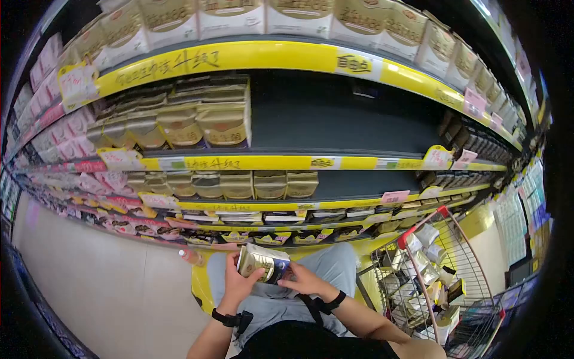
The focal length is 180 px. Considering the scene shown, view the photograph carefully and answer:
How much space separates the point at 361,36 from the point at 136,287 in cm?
155.8

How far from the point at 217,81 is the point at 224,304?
527 mm

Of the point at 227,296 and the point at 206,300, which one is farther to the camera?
the point at 206,300

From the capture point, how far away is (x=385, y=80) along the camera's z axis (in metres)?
0.23

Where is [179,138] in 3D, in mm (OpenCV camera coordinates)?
(-200, -68, 334)

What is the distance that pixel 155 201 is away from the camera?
0.57 meters

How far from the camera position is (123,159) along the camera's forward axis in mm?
364

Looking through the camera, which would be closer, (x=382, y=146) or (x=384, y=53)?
(x=384, y=53)

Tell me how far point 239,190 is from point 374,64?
46.3 centimetres

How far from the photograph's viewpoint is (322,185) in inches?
22.19

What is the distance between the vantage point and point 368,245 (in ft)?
3.48

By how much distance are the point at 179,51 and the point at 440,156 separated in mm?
730

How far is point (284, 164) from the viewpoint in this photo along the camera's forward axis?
0.42 m

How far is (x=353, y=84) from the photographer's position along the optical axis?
22.80 inches

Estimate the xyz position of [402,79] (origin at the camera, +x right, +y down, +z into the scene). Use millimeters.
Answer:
(209, -152, 223)

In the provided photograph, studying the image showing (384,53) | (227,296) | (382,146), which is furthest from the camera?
(382,146)

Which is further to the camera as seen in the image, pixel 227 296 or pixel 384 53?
pixel 227 296

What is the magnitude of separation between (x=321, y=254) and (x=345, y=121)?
0.57 m

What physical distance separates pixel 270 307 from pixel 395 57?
0.74 metres

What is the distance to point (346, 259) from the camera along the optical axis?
2.003ft

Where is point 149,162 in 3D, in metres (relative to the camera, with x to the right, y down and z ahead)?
(-0.322, -0.024, 0.382)

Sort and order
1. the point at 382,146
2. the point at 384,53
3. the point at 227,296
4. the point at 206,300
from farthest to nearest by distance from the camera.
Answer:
the point at 206,300, the point at 382,146, the point at 227,296, the point at 384,53

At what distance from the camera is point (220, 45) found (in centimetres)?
19.7
